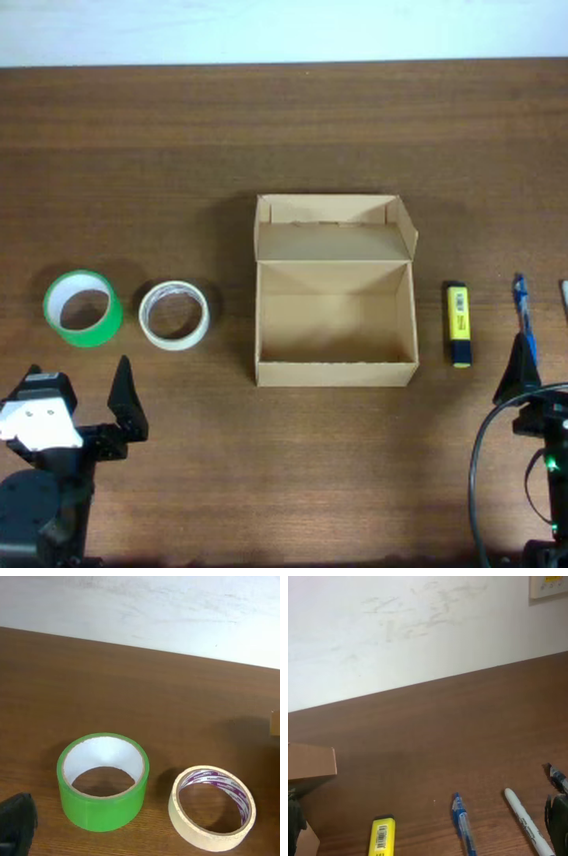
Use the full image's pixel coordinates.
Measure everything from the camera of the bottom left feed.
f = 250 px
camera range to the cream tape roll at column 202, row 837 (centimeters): 23
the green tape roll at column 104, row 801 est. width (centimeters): 8
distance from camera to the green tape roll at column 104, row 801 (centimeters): 22
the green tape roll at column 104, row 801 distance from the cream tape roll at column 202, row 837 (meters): 0.10
